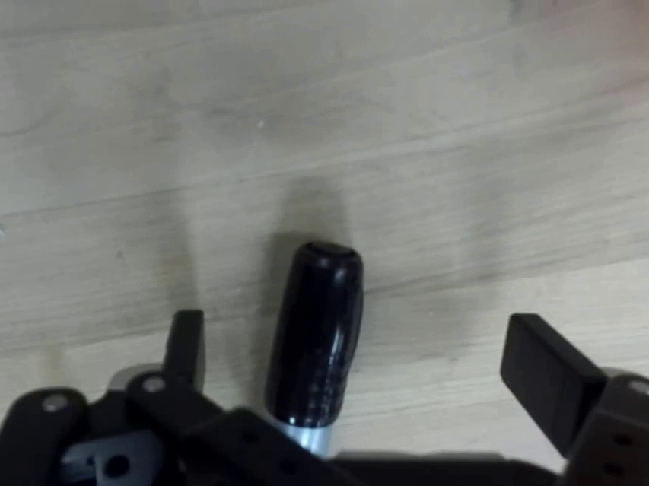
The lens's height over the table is 15.6 centimeters.
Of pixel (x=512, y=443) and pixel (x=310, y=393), pixel (x=512, y=443) is lower.
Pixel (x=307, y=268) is 1.8 centimeters above the table.
